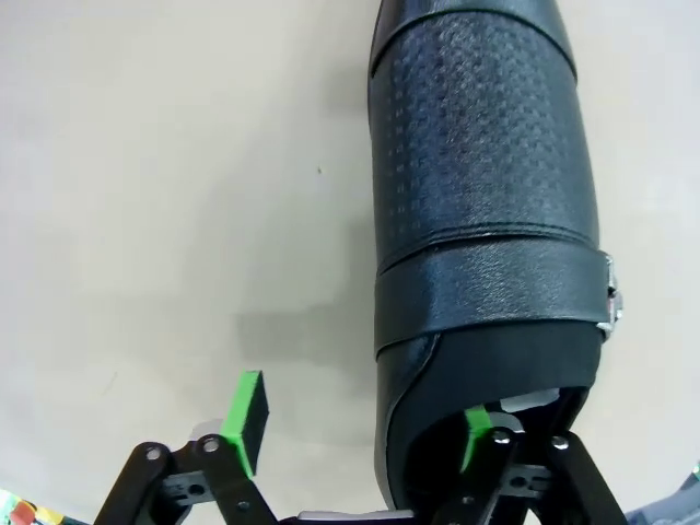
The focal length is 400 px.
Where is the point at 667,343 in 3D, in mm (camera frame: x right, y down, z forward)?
(218, 50, 207)

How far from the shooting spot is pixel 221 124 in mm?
159

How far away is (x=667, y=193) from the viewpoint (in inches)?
6.79

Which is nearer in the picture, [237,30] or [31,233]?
[237,30]

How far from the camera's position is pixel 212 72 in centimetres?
15.1

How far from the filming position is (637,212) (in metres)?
0.18

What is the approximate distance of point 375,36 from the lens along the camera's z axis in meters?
0.13

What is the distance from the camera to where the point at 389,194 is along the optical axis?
0.12 metres

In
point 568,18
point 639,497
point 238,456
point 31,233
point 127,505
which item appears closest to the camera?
point 127,505

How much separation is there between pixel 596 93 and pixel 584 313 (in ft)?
0.43

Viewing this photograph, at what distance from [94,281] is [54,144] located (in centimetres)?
7.6

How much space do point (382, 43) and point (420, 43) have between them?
18mm

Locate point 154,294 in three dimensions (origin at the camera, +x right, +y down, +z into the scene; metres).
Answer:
(-0.099, 0.012, 0.185)

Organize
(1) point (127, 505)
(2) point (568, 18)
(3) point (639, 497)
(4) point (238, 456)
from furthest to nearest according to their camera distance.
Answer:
(3) point (639, 497), (2) point (568, 18), (4) point (238, 456), (1) point (127, 505)

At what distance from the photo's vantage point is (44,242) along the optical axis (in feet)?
0.57

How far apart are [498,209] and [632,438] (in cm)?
27.4

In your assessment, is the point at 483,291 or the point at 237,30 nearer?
the point at 483,291

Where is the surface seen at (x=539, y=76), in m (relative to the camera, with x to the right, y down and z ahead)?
(0.059, -0.061, 0.104)

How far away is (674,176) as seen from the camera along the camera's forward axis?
169 mm

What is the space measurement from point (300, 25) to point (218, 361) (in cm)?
16.8

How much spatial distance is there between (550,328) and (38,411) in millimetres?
318

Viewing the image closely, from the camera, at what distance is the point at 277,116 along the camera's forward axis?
159 millimetres
